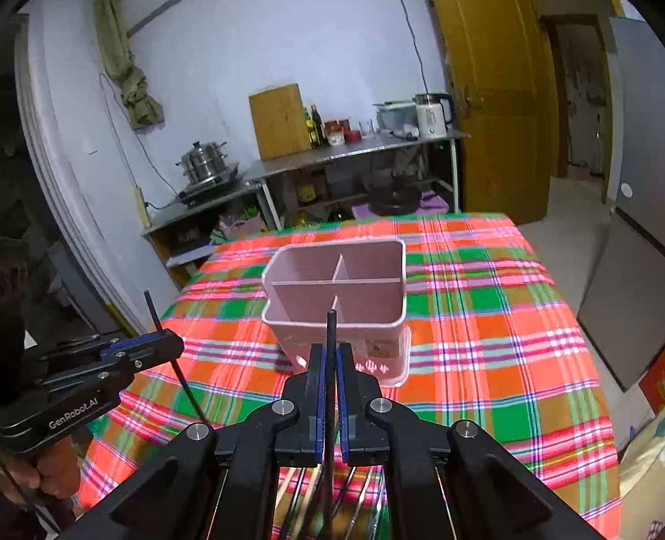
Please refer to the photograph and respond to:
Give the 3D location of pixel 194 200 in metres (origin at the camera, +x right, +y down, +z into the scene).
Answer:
(-0.724, -0.378, 1.297)

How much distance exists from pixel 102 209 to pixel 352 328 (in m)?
1.382

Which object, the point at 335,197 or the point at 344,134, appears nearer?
the point at 344,134

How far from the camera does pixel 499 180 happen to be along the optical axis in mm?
1457

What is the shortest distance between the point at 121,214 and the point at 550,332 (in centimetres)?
164.8

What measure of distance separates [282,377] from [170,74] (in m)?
1.898

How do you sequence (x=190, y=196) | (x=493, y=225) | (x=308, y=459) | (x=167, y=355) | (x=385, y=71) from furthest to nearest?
1. (x=385, y=71)
2. (x=190, y=196)
3. (x=493, y=225)
4. (x=167, y=355)
5. (x=308, y=459)

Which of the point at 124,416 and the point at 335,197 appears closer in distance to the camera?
the point at 124,416

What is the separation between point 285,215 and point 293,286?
1443 mm

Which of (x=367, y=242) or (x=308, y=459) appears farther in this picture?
(x=367, y=242)

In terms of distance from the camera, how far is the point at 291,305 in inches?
12.30

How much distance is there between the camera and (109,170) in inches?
39.30

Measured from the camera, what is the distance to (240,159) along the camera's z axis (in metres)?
1.605

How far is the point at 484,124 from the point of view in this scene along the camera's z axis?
125.8cm

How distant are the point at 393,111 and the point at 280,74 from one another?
0.710 metres

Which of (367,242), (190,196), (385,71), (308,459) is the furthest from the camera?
(385,71)

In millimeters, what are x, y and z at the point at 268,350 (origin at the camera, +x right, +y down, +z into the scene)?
(-93, 116, 382)

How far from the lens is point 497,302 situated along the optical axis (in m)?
0.344

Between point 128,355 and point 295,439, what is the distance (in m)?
0.129

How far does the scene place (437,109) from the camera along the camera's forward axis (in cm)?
112.6

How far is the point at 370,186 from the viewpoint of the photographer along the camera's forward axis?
5.378 feet

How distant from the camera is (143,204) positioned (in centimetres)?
122.7

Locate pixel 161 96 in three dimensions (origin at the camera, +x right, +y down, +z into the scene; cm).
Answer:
(-108.9, -114.3, 125.3)
